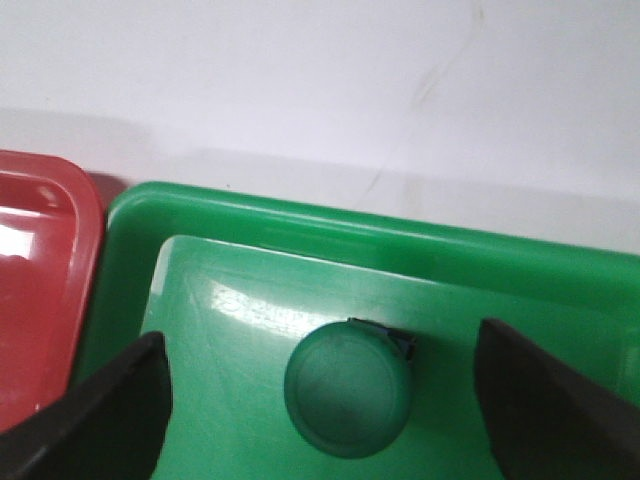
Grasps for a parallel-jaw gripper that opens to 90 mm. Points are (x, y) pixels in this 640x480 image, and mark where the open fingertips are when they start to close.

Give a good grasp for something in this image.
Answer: [[309, 305], [414, 459]]

